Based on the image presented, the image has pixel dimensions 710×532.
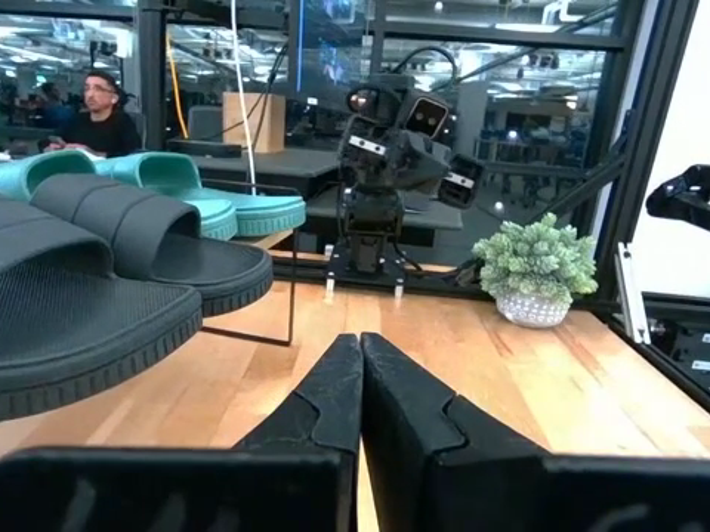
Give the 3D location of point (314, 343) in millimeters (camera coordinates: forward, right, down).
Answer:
(578, -50, 94)

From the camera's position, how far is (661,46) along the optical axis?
692 millimetres

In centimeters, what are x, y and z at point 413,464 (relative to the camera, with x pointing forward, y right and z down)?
(6.4, 0.8, 2.7)

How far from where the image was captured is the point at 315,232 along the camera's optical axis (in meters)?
1.066

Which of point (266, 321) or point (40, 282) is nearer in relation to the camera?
point (40, 282)

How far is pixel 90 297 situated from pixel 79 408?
0.885 feet

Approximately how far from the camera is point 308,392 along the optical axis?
0.240ft

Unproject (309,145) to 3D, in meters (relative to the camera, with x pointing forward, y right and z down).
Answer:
(1.494, -0.144, -0.376)

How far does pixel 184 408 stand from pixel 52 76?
122.45 inches

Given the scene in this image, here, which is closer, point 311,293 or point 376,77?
point 376,77

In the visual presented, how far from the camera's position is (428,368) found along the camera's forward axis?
54.9cm

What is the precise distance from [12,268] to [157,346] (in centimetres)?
6.8

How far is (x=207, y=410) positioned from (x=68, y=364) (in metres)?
0.284

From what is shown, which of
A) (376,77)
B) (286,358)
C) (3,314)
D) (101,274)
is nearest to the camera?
(3,314)

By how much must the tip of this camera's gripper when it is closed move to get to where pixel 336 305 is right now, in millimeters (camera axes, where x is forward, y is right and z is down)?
(599, -30, 38)

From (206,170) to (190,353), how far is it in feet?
2.362

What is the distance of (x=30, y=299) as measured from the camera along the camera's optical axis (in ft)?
0.597

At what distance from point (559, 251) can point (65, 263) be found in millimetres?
589

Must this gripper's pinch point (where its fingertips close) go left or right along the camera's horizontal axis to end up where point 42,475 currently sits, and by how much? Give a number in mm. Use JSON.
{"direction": "left", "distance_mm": 24}

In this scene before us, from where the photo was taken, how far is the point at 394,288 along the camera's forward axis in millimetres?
783

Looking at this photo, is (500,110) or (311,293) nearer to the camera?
(311,293)

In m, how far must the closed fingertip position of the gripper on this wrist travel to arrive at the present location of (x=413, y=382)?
0.033

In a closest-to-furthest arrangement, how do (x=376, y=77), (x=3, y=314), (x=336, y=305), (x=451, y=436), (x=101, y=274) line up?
(x=451, y=436) → (x=3, y=314) → (x=101, y=274) → (x=376, y=77) → (x=336, y=305)

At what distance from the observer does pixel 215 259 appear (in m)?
0.275

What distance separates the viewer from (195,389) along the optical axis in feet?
1.505

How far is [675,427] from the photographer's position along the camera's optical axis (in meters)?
0.484

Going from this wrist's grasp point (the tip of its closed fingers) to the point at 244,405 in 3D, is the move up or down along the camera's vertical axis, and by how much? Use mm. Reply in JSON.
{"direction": "down", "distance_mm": 111}
